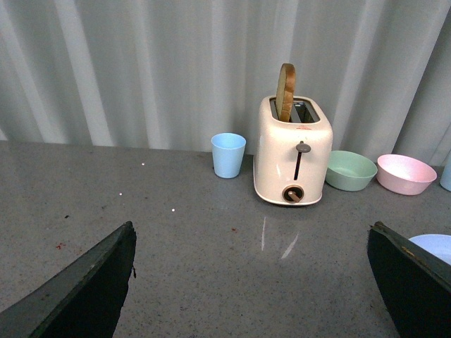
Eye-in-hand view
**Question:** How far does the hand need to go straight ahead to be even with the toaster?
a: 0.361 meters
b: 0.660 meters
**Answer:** a

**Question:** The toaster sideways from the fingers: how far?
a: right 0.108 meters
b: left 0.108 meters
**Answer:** a

